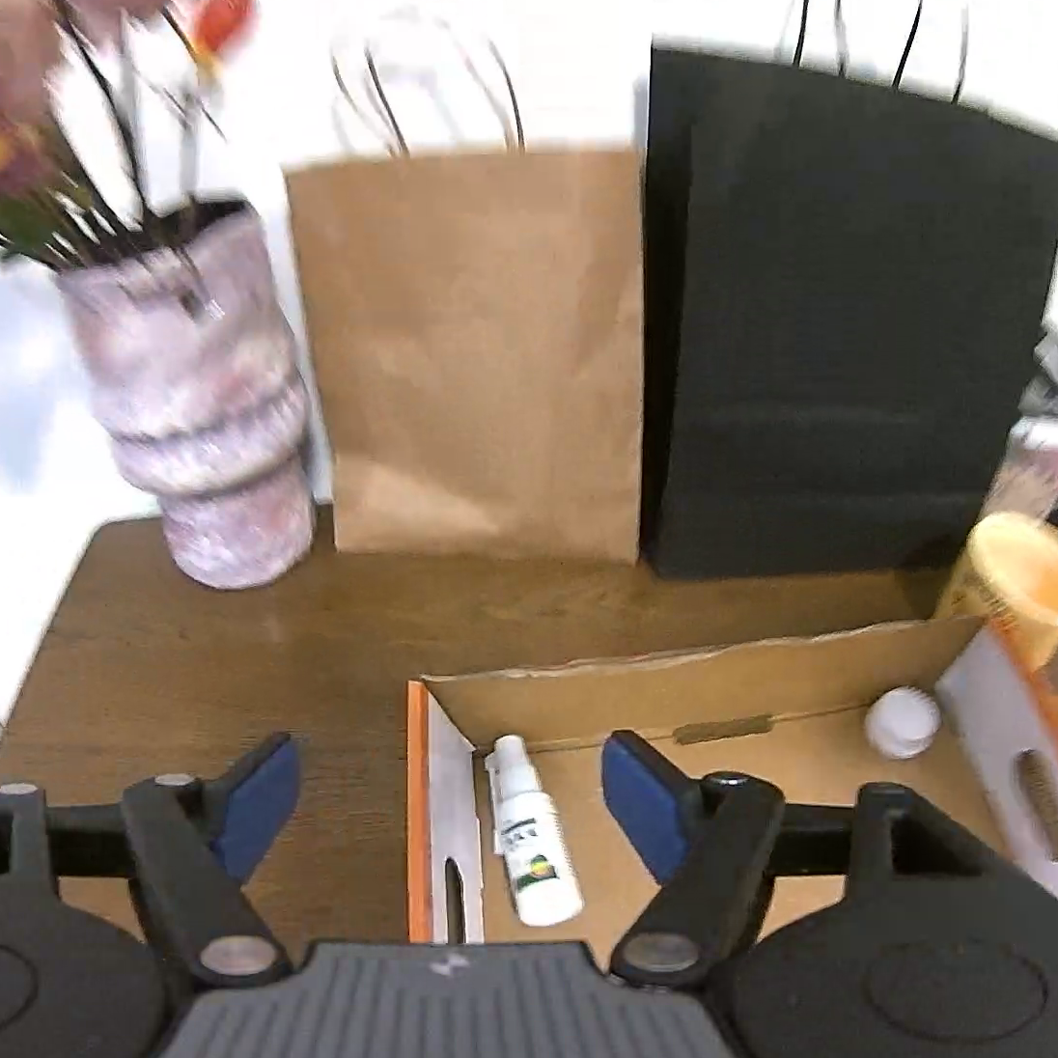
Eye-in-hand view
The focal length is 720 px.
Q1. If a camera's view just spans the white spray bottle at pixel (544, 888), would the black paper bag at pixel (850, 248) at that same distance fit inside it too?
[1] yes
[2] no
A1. 2

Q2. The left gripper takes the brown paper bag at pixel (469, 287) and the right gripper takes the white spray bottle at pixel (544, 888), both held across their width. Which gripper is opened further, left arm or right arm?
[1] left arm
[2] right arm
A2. 1

